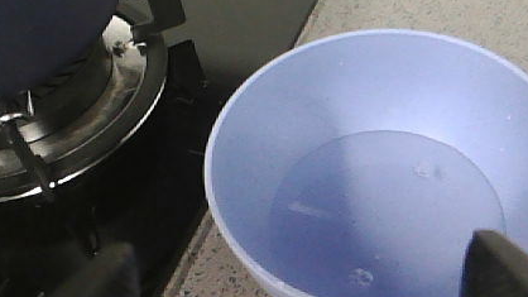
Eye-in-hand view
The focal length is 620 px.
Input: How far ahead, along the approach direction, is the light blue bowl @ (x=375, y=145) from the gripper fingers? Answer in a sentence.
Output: The light blue bowl @ (x=375, y=145) is 7.9 in ahead.
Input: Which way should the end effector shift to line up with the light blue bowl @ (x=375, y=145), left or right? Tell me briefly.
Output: Right for the light blue bowl @ (x=375, y=145).
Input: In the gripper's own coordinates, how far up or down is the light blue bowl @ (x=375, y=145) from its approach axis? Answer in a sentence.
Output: The up/down move of the end effector in its own frame that lines it up with the light blue bowl @ (x=375, y=145) is 2.4 in down.
